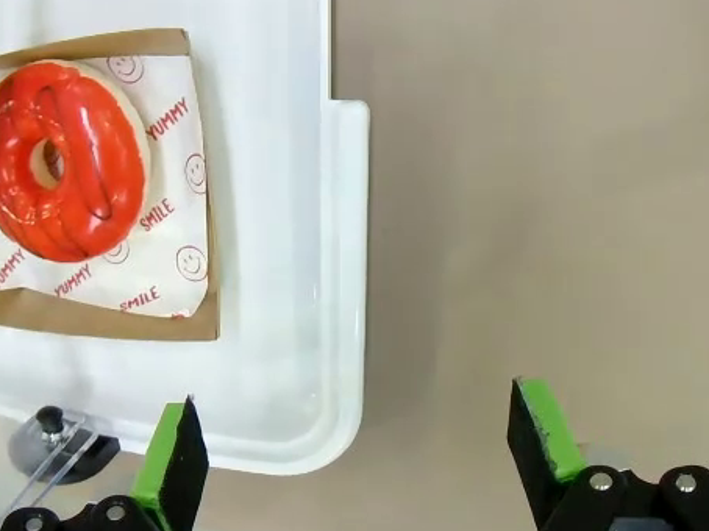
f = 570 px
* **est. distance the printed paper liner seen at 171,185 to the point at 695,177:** 24.1 cm
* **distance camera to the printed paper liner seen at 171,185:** 24.3 cm
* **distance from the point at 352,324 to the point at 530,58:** 13.6 cm
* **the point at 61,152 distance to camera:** 21.0 cm
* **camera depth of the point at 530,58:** 21.8 cm
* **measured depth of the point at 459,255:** 25.0 cm
